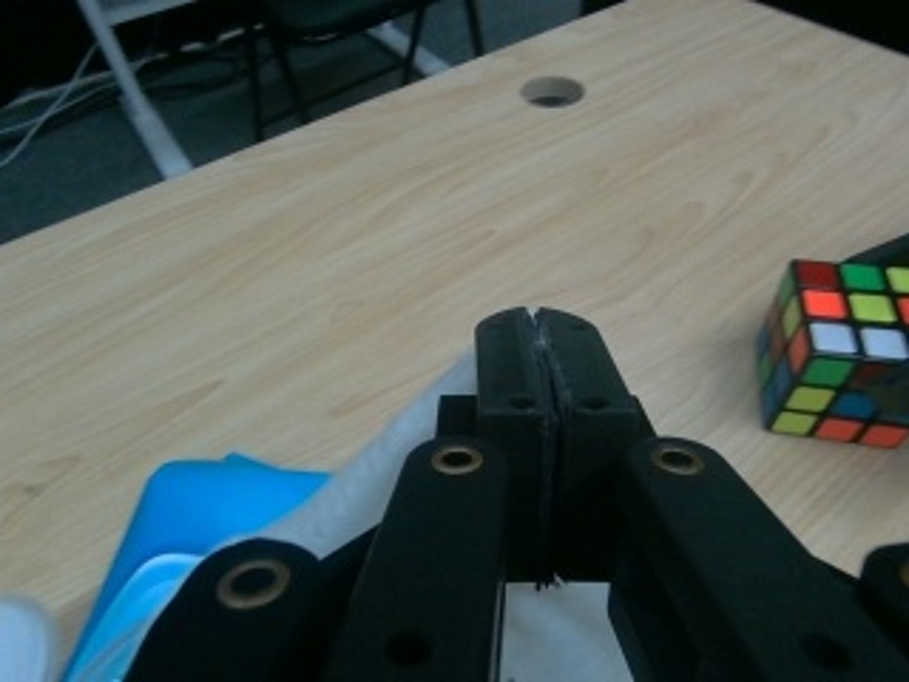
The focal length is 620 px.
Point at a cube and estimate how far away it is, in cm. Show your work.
Location: (856, 319)
Edges: (843, 438), (868, 264)
Size in the image = sqrt((868 - 843)^2 + (438 - 264)^2) = 176 px
Actual size: about 7.6 cm
Distance from the camera = focal length * actual size / size in the image = 620 * 7.6 / 176 = 26.8 cm
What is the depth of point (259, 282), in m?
0.36
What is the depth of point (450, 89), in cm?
49.2
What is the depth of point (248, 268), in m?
0.37
